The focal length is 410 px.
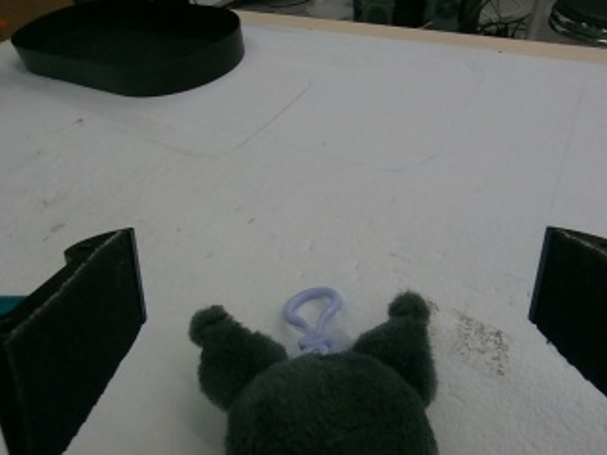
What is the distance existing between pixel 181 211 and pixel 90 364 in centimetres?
19.8

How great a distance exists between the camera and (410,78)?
35.3 centimetres

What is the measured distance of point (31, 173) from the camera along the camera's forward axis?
307 millimetres

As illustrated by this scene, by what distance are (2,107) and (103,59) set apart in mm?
117

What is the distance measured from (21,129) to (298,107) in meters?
0.249

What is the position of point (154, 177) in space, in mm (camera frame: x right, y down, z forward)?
(-105, -35, 287)

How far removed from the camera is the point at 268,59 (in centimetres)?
41.2

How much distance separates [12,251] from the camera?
0.248 meters

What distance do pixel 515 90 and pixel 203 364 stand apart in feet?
1.013

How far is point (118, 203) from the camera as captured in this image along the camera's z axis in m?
0.270

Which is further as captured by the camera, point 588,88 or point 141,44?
point 141,44

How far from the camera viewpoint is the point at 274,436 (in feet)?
0.367

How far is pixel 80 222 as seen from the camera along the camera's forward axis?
0.851 feet

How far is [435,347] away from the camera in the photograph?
7.02 inches

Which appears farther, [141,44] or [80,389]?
[141,44]

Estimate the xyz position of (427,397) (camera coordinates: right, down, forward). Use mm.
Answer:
(42, 57, 140)

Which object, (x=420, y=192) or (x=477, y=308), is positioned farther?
(x=420, y=192)
